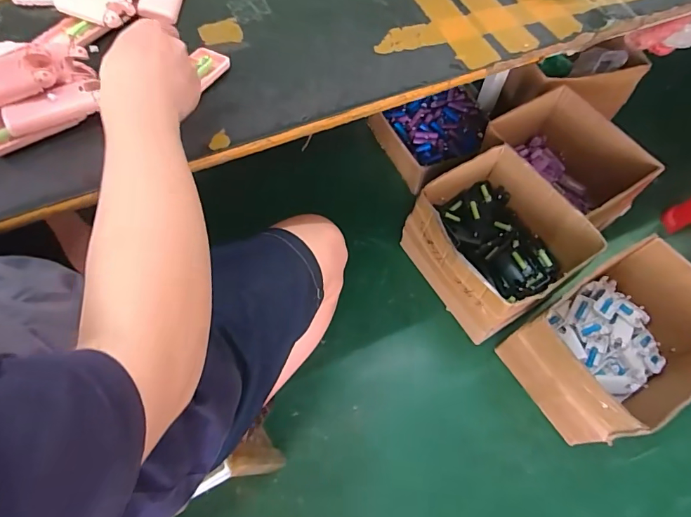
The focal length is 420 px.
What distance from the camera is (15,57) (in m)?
0.41

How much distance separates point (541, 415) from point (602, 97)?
0.87 meters

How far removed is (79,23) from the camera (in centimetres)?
50.2

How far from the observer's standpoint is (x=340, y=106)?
45.7 centimetres

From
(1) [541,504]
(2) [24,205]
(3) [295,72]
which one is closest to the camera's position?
(2) [24,205]

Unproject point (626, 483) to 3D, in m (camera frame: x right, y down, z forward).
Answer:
(0.591, 0.472, 0.884)

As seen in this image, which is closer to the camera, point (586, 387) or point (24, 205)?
point (24, 205)

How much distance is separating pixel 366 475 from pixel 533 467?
354mm

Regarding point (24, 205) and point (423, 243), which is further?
point (423, 243)

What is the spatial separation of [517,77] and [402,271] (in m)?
0.61

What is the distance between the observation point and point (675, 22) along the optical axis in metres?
0.60

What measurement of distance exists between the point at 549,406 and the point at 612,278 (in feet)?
1.16

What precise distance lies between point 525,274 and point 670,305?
301mm

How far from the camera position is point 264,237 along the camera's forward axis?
0.53 metres

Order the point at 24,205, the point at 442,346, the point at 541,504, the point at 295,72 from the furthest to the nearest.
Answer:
the point at 442,346 → the point at 541,504 → the point at 295,72 → the point at 24,205

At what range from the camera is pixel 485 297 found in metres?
0.86

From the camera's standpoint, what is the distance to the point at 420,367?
102.8 centimetres

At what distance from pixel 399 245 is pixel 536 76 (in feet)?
1.89

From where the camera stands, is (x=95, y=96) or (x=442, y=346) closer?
(x=95, y=96)

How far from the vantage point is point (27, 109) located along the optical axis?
419 millimetres

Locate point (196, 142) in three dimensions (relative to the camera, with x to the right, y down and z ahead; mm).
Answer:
(-153, -120, 436)

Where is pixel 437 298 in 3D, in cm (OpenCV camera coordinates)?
(23.7, 10.2, 108.1)

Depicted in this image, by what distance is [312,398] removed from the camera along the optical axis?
97.9 centimetres
